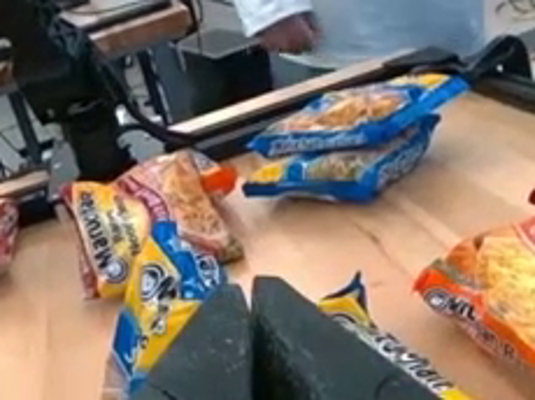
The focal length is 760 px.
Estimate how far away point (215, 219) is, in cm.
56.1
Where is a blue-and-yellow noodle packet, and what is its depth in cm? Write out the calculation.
Position in the image: (345, 175)
Endpoints: (259, 197), (427, 150)
Apparent size = √((427 - 259)² + (197 - 150)²) = 174 px
Physical size ≈ 13.5 cm
Distance from the camera = focal length × physical size / apparent size = 760 × 13.5 / 174 = 59.0 cm
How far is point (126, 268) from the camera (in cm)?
53.5
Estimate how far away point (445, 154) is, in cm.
60.9
